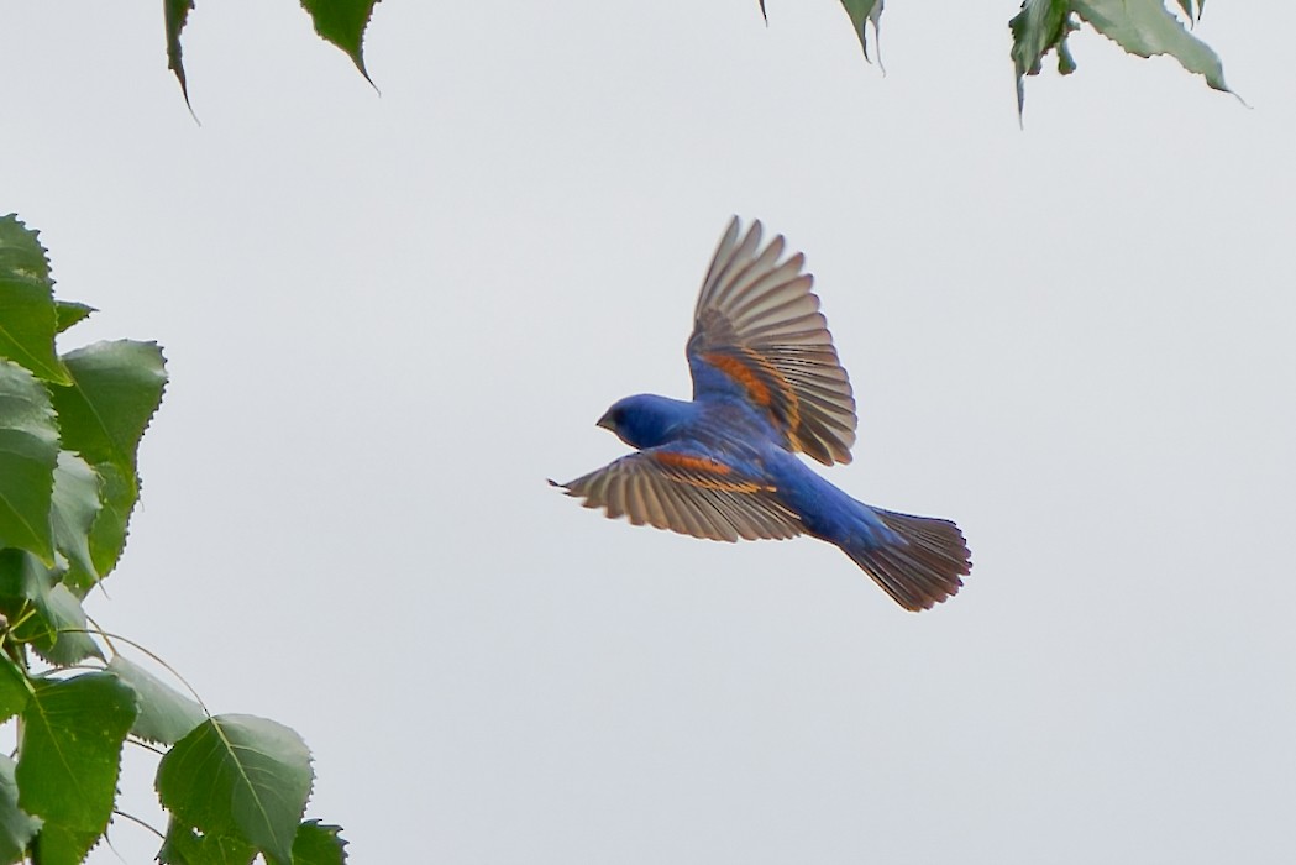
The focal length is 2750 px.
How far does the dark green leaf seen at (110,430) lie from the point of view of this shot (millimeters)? around 916 mm
